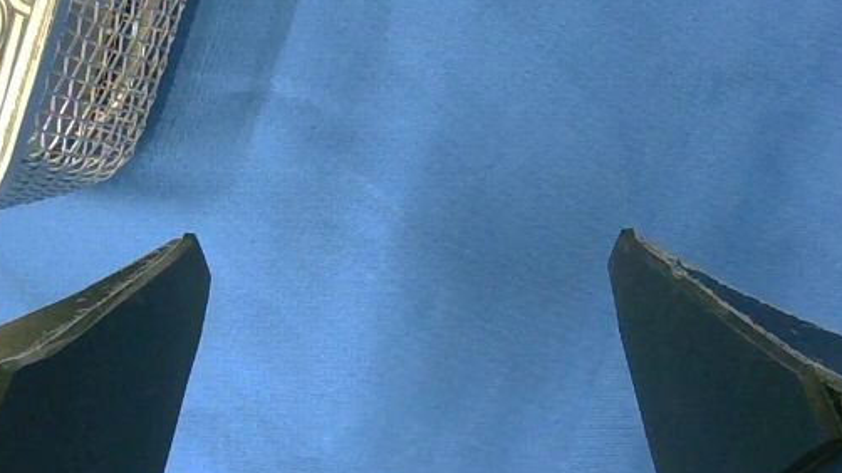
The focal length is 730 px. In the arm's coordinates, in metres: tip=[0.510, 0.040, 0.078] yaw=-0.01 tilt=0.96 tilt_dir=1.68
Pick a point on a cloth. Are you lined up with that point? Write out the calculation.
Cloth: pixel (701, 5)
Going straight down, the gripper lands at: (443, 242)
Error right in the image ≈ 0.072 m
Error up in the image ≈ 0.066 m
Image right, in the arm's axes = (cos(yaw), sin(yaw)) = (cos(-0.01), sin(-0.01)) = (1.000, -0.010)
Image up, in the arm's axes = (-sin(yaw), cos(yaw)) = (0.010, 1.000)
Move = error right * image right + error up * image up = 0.072 * (1.000, -0.010) + 0.066 * (0.010, 1.000) = (0.073, 0.065) m
New position = tip + move = (0.510, 0.040) + (0.073, 0.065) = (0.583, 0.105) m
Distance to move = sqrt(0.073^2 + 0.065^2) = 0.098 m
Lined up (within 0.02 m)? 0.098 >= 0.02, so no
